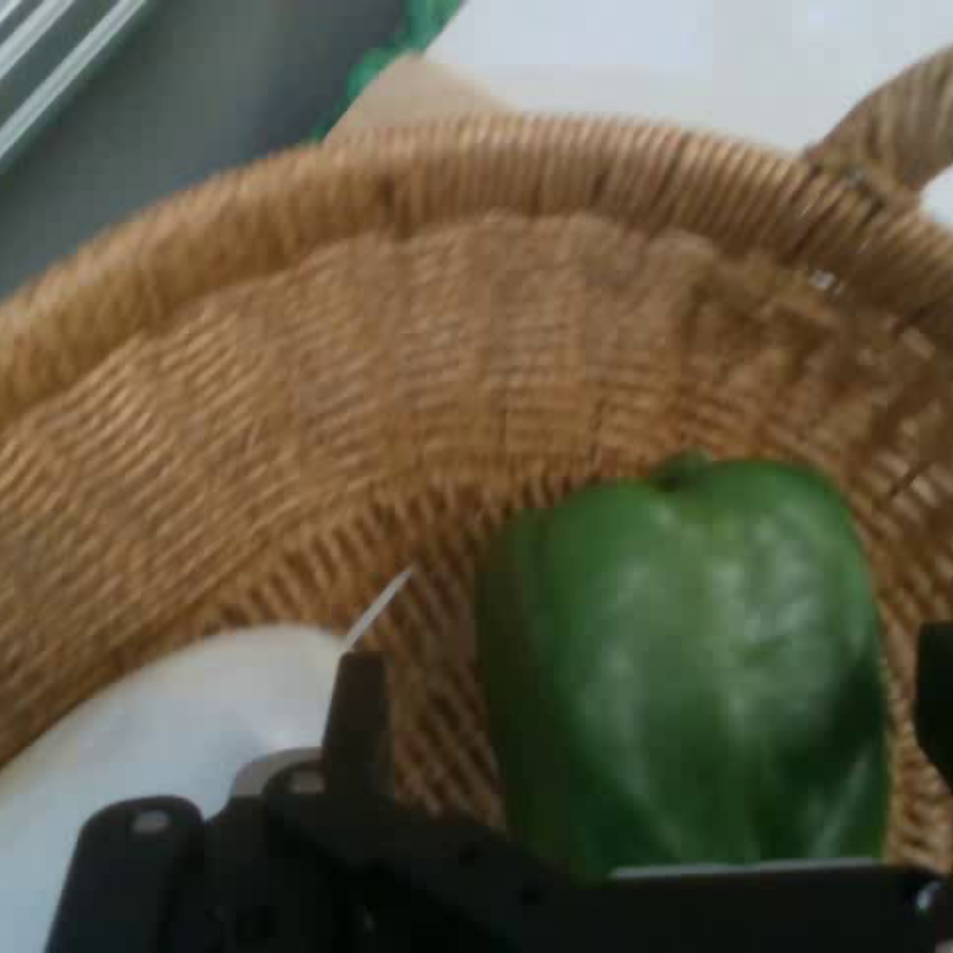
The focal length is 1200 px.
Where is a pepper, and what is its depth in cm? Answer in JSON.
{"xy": [683, 656], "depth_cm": 20.5}
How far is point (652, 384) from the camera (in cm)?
27.3
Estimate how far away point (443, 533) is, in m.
0.27
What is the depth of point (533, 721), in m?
0.22
